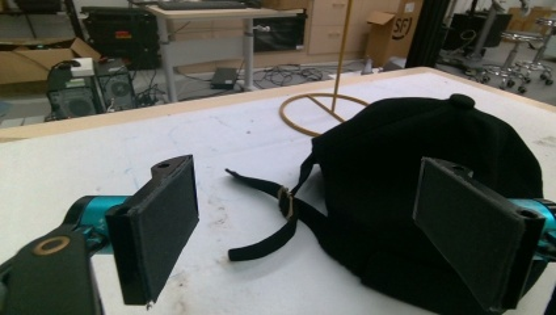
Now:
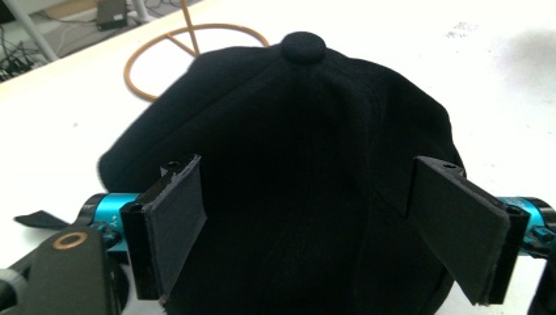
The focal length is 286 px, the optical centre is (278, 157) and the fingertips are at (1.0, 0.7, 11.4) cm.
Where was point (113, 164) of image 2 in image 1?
[322, 144]
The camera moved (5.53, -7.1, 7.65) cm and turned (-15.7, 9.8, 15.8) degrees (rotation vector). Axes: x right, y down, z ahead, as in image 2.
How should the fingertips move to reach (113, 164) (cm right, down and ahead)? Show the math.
In image 1: (322, 144)
Lens distortion: small
Corrected for the turn = (322, 144) rotated by (15.7, -9.8, -15.8) degrees = (258, 58)
Shift in x = 258 - 113 = 145 px
Pixels from centre = 258 - 278 = -20 px
Depth = (focal length · move right - pixels from centre · move ahead) / shift = (286 · 5.53 - (-20) · 7.65) / 145 = (1581.58 - (-153)) / 145 = 1734.58 / 145 = 12.0 cm
Right of the camera = (x - centre x) · depth / focal length = (113 - 278) · 12.0 / 286 = -6.9 cm
Down from the camera = (y - centre y) · depth / focal length = (164 - 157) · 12.0 / 286 = 0.3 cm
From the fingertips = (right, down, depth) - fingertips = (-6.9, 0.3, 12.0) - (1.0, 0.7, 11.4) = (-7.9, -0.4, 0.6) cm
If I closed now, would that point be between the fingertips? no
